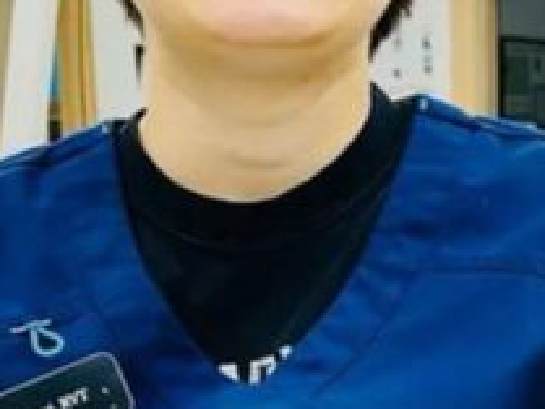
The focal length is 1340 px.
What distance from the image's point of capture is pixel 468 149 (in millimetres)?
930

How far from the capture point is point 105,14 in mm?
3274

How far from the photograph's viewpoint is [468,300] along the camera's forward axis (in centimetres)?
85

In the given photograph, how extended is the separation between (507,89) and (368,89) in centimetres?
293

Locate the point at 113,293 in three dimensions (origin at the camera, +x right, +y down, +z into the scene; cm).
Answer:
(-10, 6, 89)

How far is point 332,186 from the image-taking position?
2.96 ft

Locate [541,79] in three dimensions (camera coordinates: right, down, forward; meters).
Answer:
(0.78, -0.36, 3.84)

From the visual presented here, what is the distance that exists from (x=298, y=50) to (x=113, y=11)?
2519 mm

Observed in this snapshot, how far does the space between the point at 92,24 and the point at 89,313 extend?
2406 mm

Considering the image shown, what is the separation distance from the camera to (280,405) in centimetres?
83

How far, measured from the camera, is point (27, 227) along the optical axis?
93 centimetres

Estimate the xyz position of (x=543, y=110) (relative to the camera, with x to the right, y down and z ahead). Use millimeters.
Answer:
(785, -272, 3849)

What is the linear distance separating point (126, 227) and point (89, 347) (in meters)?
0.09

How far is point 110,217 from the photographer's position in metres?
0.93

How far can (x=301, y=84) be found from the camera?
34.1 inches

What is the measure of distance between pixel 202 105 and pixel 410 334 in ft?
0.67

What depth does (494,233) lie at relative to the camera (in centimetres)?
88

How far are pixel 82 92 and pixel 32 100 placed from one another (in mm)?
2124
